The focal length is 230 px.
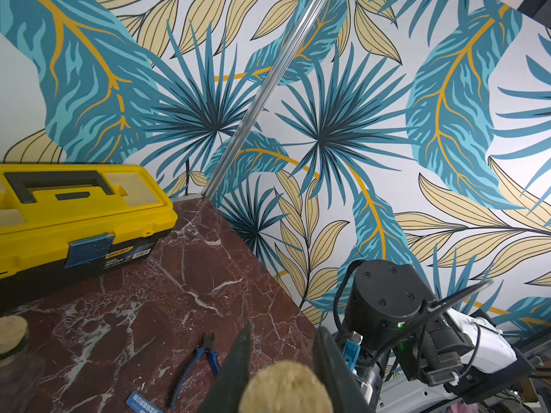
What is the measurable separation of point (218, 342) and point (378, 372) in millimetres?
451

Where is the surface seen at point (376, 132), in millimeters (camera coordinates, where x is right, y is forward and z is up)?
(300, 672, 205)

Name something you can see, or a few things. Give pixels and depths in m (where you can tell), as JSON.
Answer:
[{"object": "yellow toolbox", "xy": [53, 214], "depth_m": 0.375}, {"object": "cork", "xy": [286, 389]}]

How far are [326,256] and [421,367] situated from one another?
562 millimetres

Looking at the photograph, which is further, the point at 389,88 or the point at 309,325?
the point at 309,325

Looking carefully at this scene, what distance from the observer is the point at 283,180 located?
84.3 cm

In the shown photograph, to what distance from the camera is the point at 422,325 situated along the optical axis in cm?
22.0

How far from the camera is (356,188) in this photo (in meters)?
0.721

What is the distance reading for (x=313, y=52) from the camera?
72.9cm

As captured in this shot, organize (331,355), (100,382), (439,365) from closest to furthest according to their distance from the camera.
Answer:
(331,355), (439,365), (100,382)

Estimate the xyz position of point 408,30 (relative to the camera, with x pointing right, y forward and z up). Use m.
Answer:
(0.355, 0.601, 0.439)

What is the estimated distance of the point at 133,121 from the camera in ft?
1.875

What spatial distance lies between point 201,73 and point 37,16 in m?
0.312

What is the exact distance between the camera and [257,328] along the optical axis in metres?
0.673

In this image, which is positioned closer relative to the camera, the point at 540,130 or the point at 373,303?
the point at 373,303

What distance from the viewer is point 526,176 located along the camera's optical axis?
0.531 meters

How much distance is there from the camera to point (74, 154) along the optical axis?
0.522 m

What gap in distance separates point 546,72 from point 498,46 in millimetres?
112
